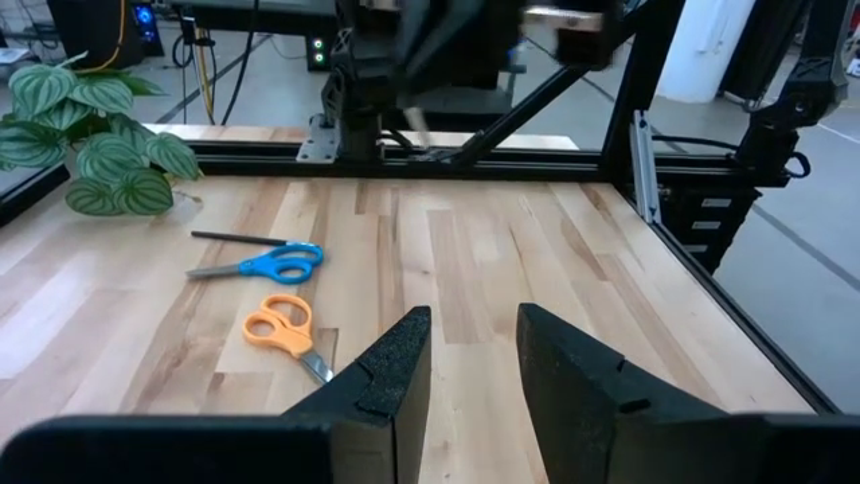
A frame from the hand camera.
Splitting the image down the middle and listing items per half, on which half's list, left or right, does the orange scissors located at (290, 338) not appear? Right.
If the blue scissors located at (276, 262) were pushed to the right in the image, would it end up nearer the photo's centre? Yes.
